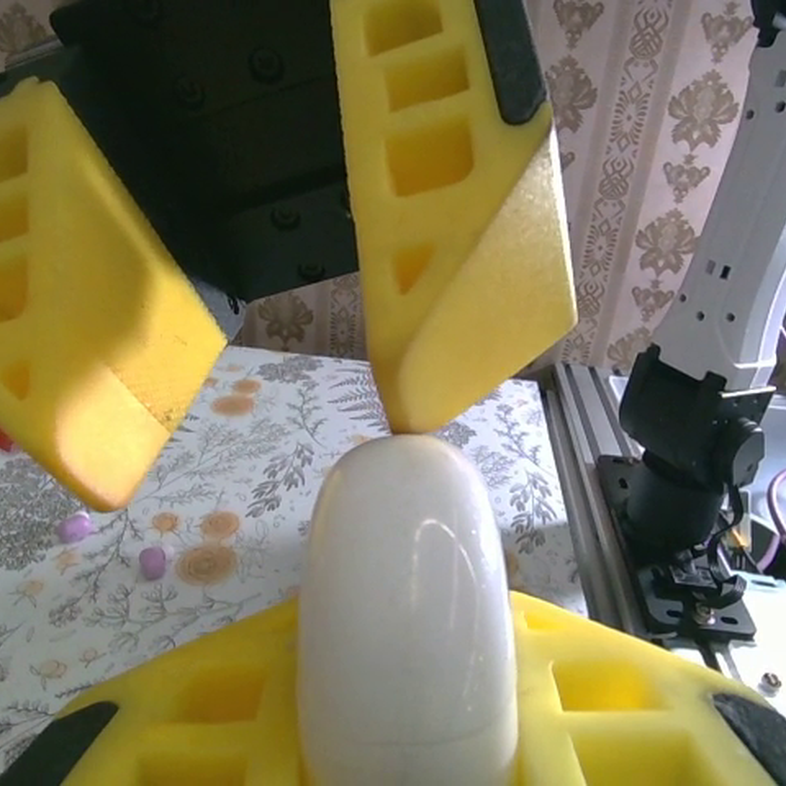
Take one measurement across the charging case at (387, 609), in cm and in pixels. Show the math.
True size ≈ 2.0 cm
Opposite edges: (298, 609), (511, 609)
Size in pixels = 511 - 298 = 213 px
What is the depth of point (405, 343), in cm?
6.9
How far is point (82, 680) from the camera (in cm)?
34.1
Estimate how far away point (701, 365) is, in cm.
39.5
